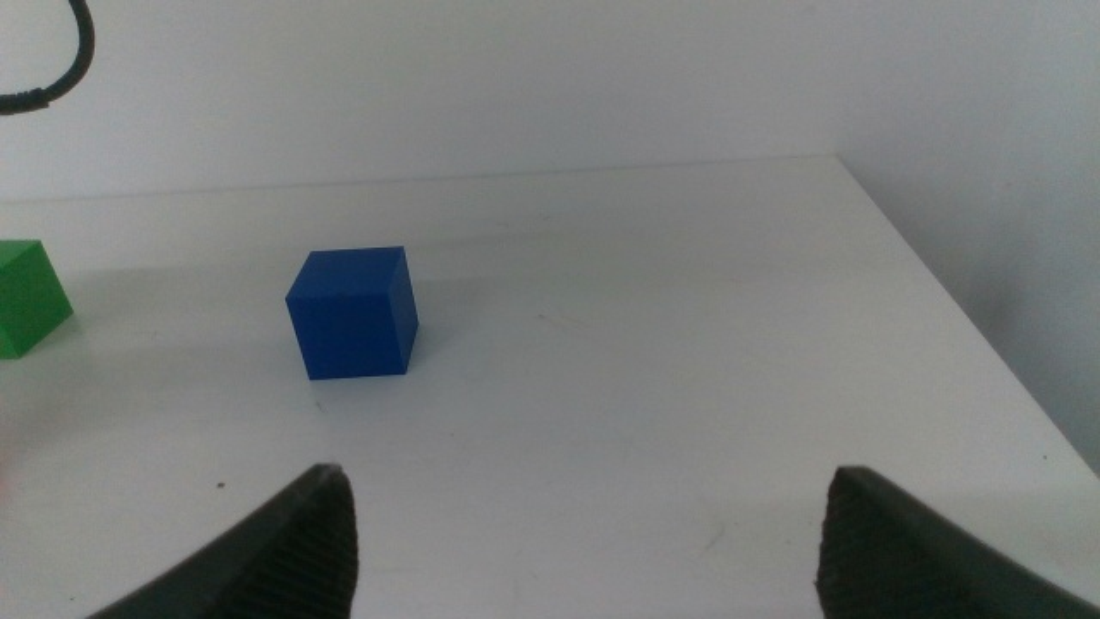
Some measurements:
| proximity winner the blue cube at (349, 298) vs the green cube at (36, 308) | The blue cube. |
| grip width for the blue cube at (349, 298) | 2.7 inches. |
